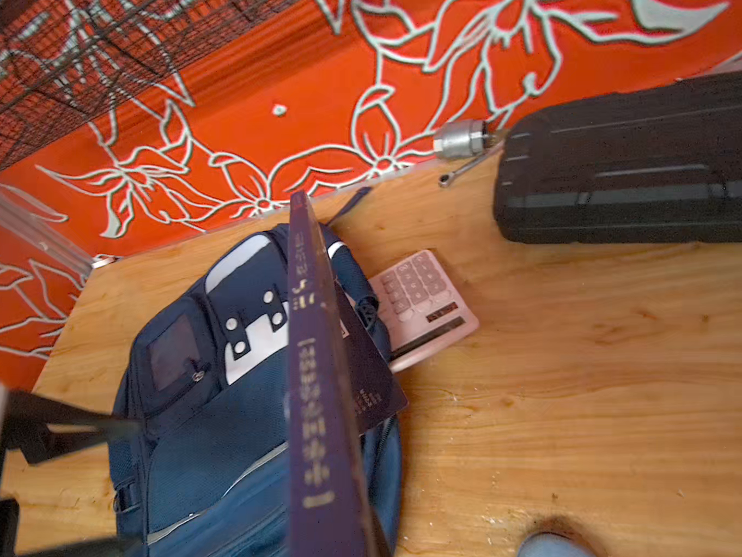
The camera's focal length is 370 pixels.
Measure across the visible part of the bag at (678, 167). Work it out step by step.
Actual span ≈ 14.0 cm
Edge pixels: (668, 86), (688, 240)
Span in the image = sqrt((688 - 668)^2 + (240 - 86)^2) = 155 px
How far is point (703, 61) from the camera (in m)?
0.428
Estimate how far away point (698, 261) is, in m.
0.328
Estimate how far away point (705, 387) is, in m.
0.285
